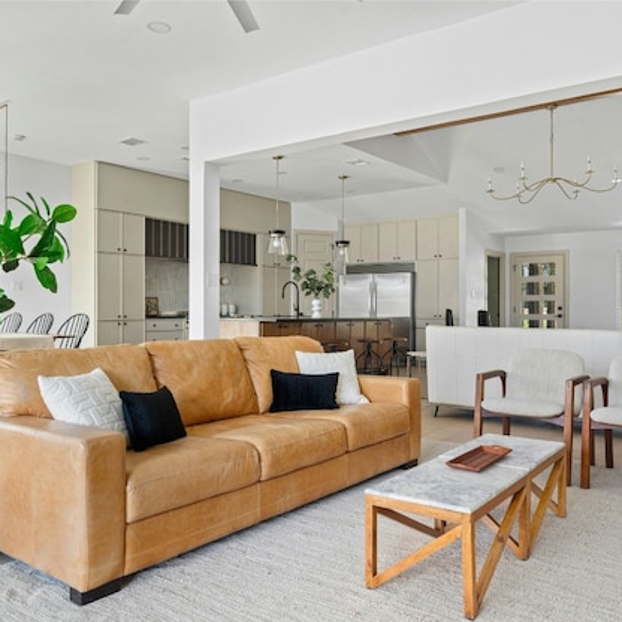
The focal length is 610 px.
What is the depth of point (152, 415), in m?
2.764
